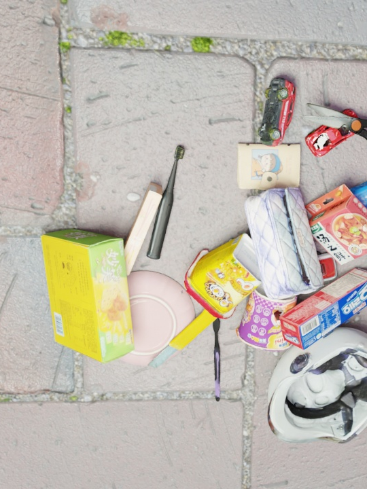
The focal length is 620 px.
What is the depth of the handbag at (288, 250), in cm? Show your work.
Edge pixels: (271, 188), (295, 296)
Real size across the line of sight ≈ 19.5 cm
Size in the image = sqrt((295 - 271)^2 + (296 - 188)^2) = 111 px
Distance = focal length * real size / size in the image = 620 * 19.5 / 111 = 108.9 cm
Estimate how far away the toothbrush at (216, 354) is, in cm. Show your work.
Edge pixels: (216, 317), (216, 401)
Real size across the line of sight ≈ 16.5 cm
Size in the image = 401 - 317 = 84 px
Distance = focal length * real size / size in the image = 620 * 16.5 / 84 = 121.8 cm
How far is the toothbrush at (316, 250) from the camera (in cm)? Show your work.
Edge pixels: (250, 244), (329, 254)
Real size across the line of sight ≈ 15.2 cm
Size in the image = sqrt((329 - 250)^2 + (254 - 244)^2) = 80 px
Distance = focal length * real size / size in the image = 620 * 15.2 / 80 = 117.8 cm
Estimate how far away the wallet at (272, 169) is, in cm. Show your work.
Edge pixels: (237, 166), (300, 166)
Real size across the line of sight ≈ 11.6 cm
Size in the image = 300 - 237 = 63 px
Distance = focal length * real size / size in the image = 620 * 11.6 / 63 = 114.2 cm
